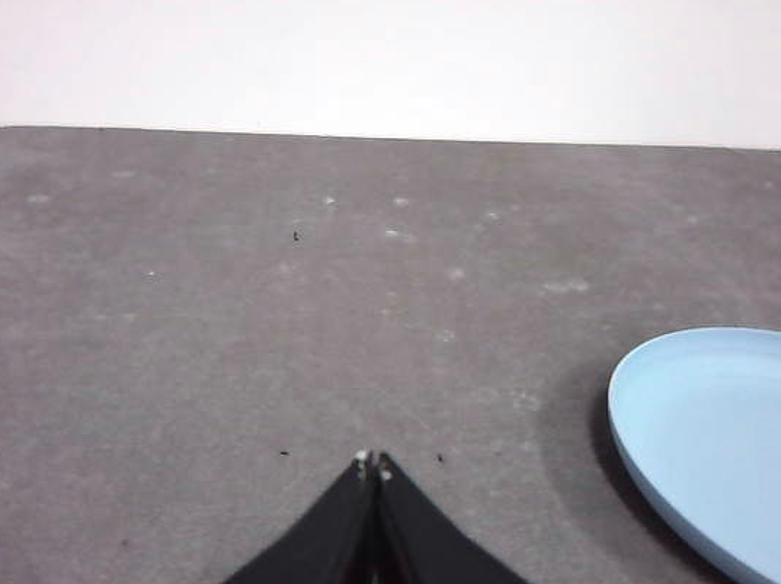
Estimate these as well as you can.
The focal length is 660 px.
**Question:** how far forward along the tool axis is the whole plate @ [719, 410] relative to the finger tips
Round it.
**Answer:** Roughly 20 centimeters

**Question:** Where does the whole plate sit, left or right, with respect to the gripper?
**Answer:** Right

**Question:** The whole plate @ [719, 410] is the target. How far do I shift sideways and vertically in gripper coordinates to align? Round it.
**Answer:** Right by 18 centimeters, down by 8 centimeters

